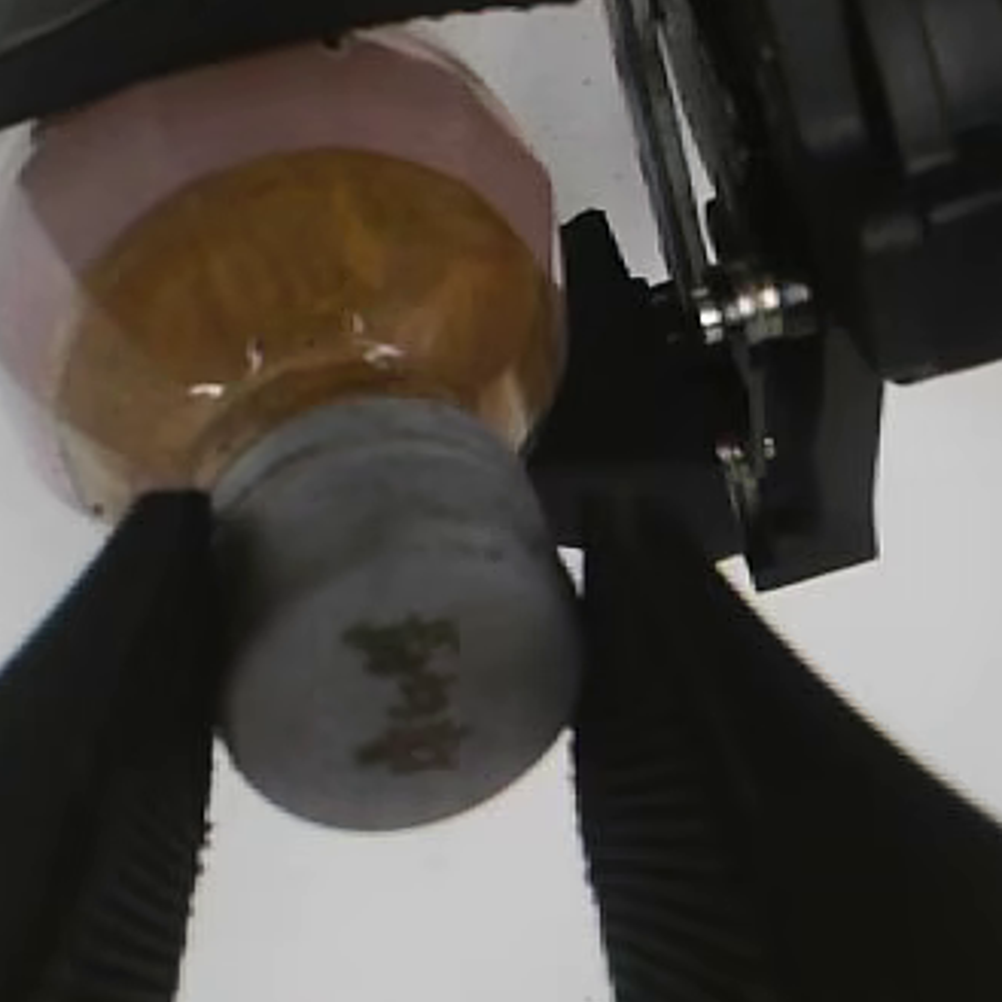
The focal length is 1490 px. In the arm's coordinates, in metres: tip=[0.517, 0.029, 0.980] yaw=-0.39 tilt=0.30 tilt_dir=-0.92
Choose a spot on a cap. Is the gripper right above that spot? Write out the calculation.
Cap: pixel (397, 662)
Going straight down, the gripper lands at: (404, 613)
Gap right in the image ≈ -0.004 m
Gap up in the image ≈ 0.006 m (measured parallel to the ground, though from here the point appears below the landing spot)
Image right, in the arm's axes = (cos(yaw), sin(yaw)) = (cos(-0.39), sin(-0.39)) = (0.925, -0.380)
Image up, in the arm's axes = (-sin(yaw), cos(yaw)) = (0.380, 0.925)
Move = gap right × image right + gap up × image up = -0.004 × (0.925, -0.380) + 0.006 × (0.380, 0.925) = (-0.001, 0.007) m
New position = tip + move = (0.517, 0.029) + (-0.001, 0.007) = (0.516, 0.036) m
Length of the move = √((-0.001)² + 0.007²) = 0.007 m
Lined up (within 0.02 m)? 0.007 < 0.02, so yes
